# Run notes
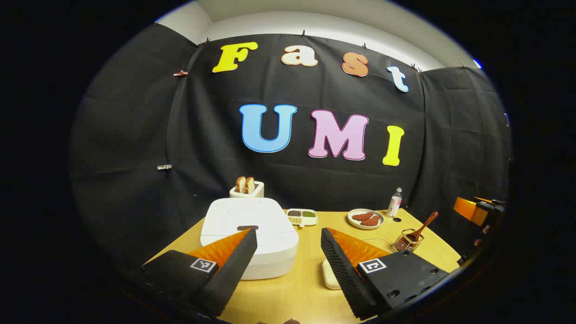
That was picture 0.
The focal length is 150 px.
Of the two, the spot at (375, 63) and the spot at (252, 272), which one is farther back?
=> spot at (375, 63)
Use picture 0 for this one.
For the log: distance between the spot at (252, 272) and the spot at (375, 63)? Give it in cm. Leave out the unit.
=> 138.1
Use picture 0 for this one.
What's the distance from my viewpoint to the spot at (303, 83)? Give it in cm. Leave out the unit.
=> 75.9
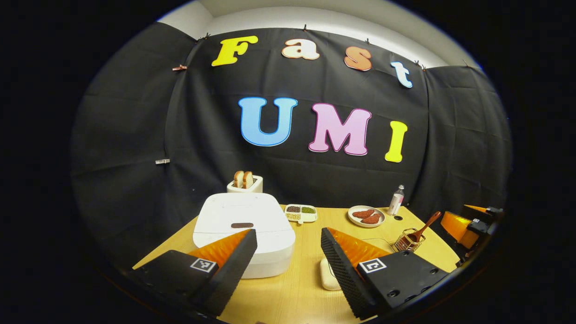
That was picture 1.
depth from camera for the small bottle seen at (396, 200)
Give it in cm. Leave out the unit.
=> 61.9
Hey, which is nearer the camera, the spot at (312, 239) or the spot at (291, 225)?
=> spot at (312, 239)
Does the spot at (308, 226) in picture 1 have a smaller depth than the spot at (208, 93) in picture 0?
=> Yes
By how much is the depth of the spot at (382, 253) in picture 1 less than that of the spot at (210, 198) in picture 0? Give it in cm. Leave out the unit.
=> 76.3
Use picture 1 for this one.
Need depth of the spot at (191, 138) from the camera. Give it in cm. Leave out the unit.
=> 77.8
